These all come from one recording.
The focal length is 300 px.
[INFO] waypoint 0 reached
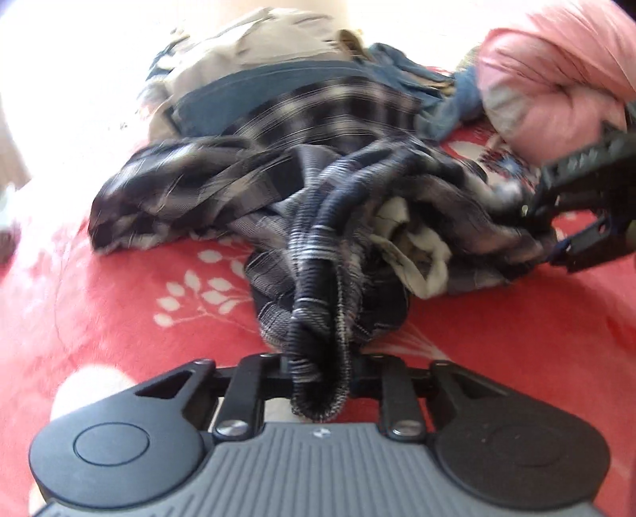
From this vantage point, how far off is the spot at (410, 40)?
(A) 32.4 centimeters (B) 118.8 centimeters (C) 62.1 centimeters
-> (B) 118.8 centimeters
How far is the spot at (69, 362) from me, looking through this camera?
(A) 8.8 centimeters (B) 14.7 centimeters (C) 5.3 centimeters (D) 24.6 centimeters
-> (B) 14.7 centimeters
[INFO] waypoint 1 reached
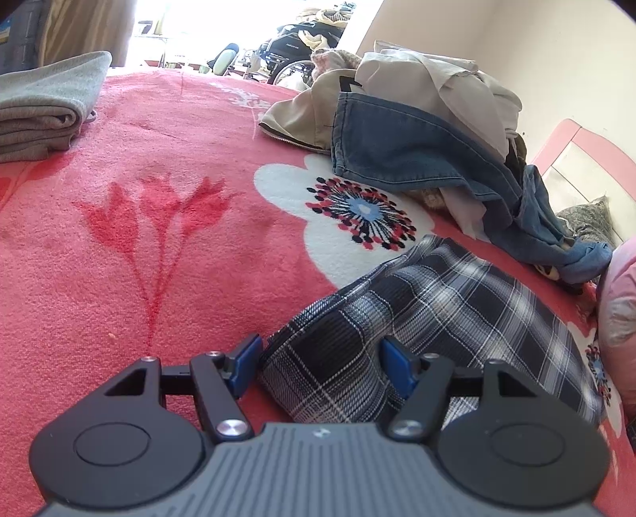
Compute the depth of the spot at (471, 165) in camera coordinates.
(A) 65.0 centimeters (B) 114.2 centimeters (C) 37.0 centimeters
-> (C) 37.0 centimeters
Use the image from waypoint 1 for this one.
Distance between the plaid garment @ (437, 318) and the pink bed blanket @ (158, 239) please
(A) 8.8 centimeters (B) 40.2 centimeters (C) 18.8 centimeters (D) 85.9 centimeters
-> (C) 18.8 centimeters
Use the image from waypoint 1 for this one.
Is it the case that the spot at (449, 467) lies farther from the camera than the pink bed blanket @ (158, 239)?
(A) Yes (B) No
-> (B) No
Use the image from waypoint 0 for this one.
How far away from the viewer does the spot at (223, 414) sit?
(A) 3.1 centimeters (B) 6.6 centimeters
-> (B) 6.6 centimeters
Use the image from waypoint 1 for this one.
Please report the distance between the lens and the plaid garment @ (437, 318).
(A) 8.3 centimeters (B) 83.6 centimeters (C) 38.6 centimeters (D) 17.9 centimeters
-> (D) 17.9 centimeters
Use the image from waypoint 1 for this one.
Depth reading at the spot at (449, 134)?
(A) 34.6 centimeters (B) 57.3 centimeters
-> (A) 34.6 centimeters
